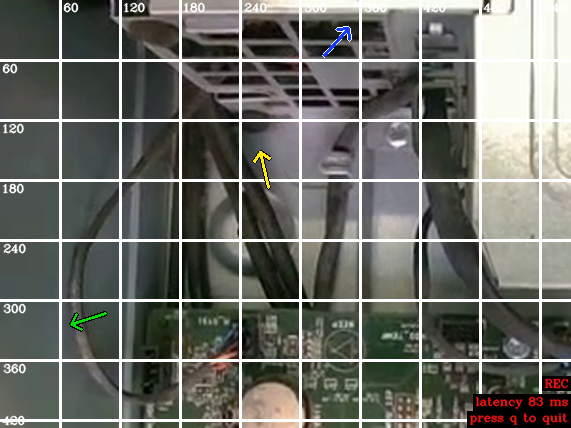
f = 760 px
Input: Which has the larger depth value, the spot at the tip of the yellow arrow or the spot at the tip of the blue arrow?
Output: The spot at the tip of the yellow arrow is further.
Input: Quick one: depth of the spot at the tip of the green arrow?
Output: Somewhere near 7.7 inches.
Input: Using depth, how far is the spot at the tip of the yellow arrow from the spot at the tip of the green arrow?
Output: Somewhere around 3.4 inches.
